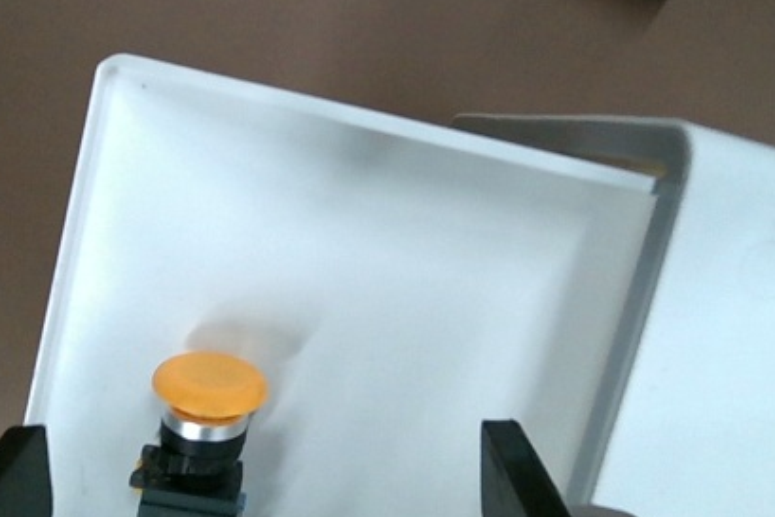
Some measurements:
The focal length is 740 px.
> Is the pointing axis of your fingers within 3 cm of the button at 199,476?
A. Yes
B. No
B.
> Would the button at 199,476 remain out ahead of the end effector after it moves 3 cm forward?
A. No
B. Yes
B.
